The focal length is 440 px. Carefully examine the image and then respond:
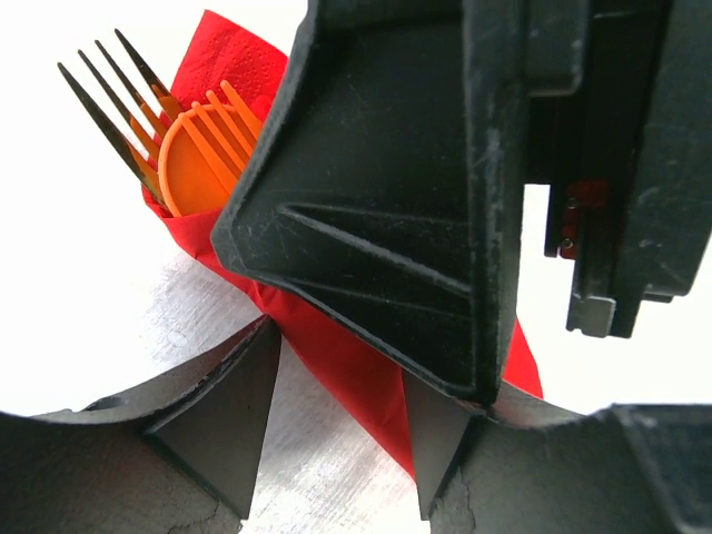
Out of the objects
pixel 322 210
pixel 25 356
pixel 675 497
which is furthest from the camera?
pixel 25 356

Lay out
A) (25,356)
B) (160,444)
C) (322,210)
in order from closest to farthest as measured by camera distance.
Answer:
(160,444), (322,210), (25,356)

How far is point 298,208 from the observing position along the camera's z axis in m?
0.09

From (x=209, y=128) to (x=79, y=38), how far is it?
0.05m

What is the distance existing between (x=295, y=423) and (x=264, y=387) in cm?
3.3

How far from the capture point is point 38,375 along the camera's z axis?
0.13 meters

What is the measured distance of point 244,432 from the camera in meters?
0.11

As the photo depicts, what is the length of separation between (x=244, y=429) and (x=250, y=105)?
99 mm

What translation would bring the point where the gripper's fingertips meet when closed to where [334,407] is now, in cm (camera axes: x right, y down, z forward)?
(-0.2, 3.3, 1.2)

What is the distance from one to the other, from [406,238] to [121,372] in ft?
0.36

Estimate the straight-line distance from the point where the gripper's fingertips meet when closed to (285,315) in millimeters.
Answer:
22

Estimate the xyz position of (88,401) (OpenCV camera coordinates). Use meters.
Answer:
(-0.082, 0.040, 0.135)

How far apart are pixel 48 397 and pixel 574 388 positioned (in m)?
0.21

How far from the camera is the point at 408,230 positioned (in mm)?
73

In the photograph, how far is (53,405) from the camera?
13.2 centimetres

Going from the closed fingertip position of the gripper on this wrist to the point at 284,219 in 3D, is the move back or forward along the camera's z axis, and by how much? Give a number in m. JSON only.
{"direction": "back", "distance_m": 0.059}

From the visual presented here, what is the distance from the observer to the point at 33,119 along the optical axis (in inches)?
5.04

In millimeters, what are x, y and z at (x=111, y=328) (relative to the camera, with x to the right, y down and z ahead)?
(-76, 18, 136)

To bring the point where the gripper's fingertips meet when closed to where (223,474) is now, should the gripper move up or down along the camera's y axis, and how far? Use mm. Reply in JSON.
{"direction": "down", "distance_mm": 26}

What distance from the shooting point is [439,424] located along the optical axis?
8.4 cm

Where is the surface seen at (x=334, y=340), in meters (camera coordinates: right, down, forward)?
(-0.006, 0.022, 0.139)

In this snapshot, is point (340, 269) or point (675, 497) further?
point (340, 269)

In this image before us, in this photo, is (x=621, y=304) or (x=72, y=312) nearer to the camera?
(x=621, y=304)

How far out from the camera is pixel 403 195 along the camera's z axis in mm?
70

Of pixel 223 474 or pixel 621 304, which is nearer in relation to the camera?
pixel 621 304

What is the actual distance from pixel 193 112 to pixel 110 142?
0.03 metres

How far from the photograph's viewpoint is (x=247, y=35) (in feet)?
0.45
